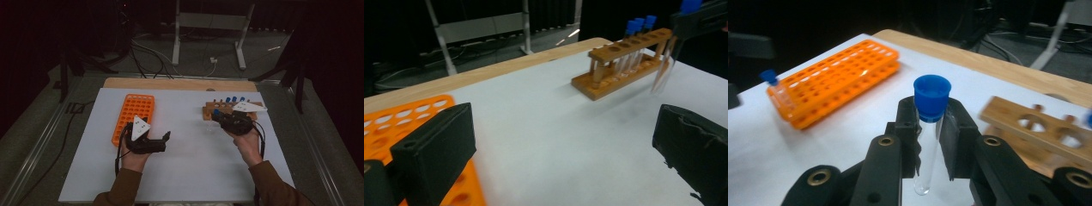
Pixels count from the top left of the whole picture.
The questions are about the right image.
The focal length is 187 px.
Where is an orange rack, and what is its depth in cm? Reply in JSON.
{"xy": [839, 81], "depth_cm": 34.7}
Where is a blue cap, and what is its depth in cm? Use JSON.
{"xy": [932, 101], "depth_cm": 6.9}
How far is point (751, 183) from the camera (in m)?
0.265
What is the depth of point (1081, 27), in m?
1.590
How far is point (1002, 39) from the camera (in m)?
1.738
